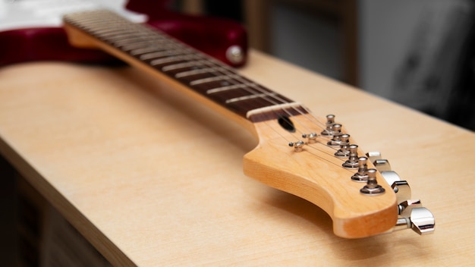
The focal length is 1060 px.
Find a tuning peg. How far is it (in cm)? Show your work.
Location: (417, 221)
Opposite edges: (396, 223), (435, 220)
Size in the image = sqrt((435 - 396)^2 + (223 - 220)^2) = 39 px
Actual size ≈ 2.3 cm
Depth = focal length * actual size / size in the image = 1060 * 2.3 / 39 = 62.5 cm
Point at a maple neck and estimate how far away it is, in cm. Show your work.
Location: (185, 65)
Opposite edges: (67, 15), (303, 113)
Size in the image = sqrt((303 - 67)^2 + (113 - 15)^2) = 256 px
Actual size ≈ 21.8 cm
Depth = focal length * actual size / size in the image = 1060 * 21.8 / 256 = 90.3 cm
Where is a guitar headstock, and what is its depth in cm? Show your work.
Location: (330, 175)
Opposite edges: (254, 125), (429, 231)
Size in the image = sqrt((429 - 254)^2 + (231 - 125)^2) = 205 px
Actual size ≈ 12.9 cm
Depth = focal length * actual size / size in the image = 1060 * 12.9 / 205 = 66.7 cm
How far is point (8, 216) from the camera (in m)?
1.207
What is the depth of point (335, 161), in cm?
67.6
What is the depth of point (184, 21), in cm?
109.9
